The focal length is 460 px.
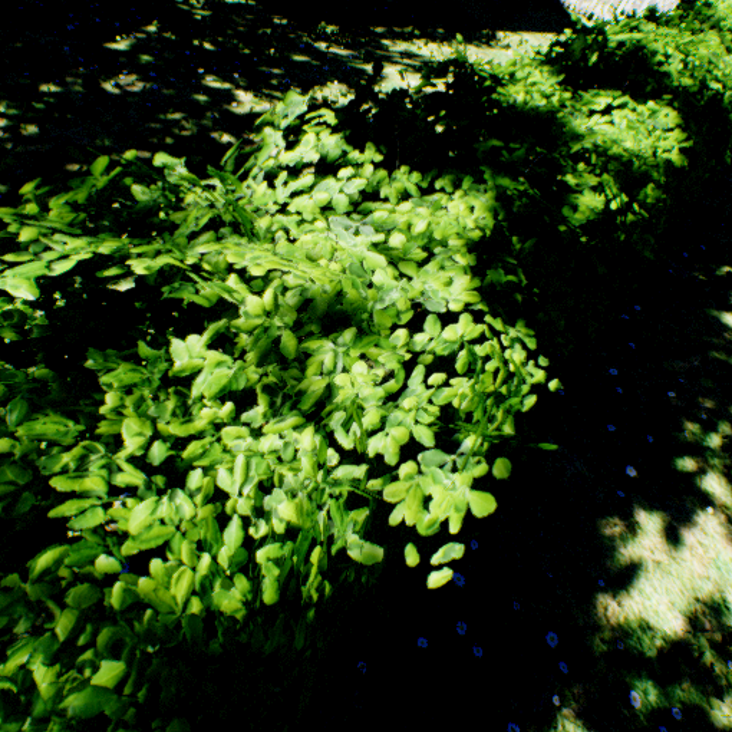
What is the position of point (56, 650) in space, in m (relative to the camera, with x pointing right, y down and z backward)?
(-0.52, 0.48, -0.78)

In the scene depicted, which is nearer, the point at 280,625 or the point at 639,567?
the point at 280,625

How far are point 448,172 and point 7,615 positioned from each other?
210 cm

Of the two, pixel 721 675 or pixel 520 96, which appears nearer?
pixel 520 96

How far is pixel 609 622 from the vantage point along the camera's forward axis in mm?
3394

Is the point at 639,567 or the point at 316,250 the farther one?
the point at 639,567

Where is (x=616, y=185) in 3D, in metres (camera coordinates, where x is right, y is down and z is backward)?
(1.42, -1.03, -2.62)

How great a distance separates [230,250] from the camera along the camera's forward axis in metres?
1.39

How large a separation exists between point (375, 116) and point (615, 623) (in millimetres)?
3634

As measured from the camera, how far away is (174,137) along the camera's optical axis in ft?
18.0

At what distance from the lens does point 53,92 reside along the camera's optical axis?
5.45 meters

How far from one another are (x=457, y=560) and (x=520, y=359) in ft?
7.57

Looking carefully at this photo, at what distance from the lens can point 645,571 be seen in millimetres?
3679

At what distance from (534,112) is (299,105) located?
1.91 meters

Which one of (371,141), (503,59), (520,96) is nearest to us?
(371,141)

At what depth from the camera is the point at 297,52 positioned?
7.76 m

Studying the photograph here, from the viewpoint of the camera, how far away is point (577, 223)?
2280 mm

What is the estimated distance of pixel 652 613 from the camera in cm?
351

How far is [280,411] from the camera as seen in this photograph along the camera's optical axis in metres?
1.22

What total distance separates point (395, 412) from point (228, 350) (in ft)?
1.83

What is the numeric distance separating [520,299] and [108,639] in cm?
166

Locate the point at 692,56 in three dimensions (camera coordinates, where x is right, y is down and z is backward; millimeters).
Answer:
(3066, -2921, -4271)

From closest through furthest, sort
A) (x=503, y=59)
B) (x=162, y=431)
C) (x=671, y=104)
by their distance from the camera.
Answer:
(x=162, y=431) → (x=671, y=104) → (x=503, y=59)
